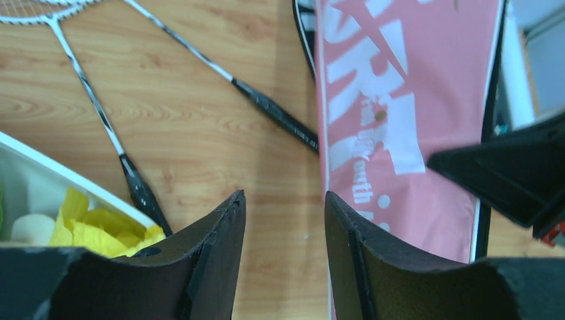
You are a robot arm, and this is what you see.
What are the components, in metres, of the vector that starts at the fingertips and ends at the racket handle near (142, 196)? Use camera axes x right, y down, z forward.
-0.178, 0.024, 0.204
